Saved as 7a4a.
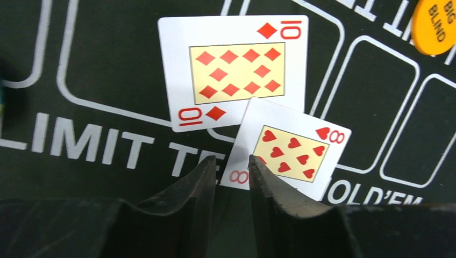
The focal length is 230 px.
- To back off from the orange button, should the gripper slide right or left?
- left
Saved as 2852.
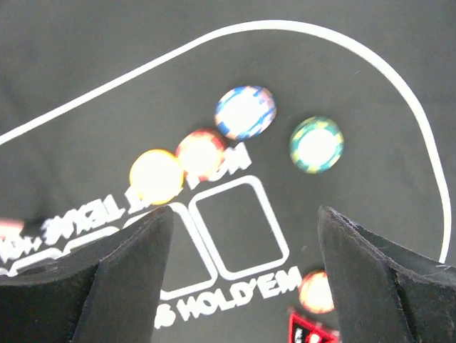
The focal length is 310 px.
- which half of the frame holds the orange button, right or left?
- left
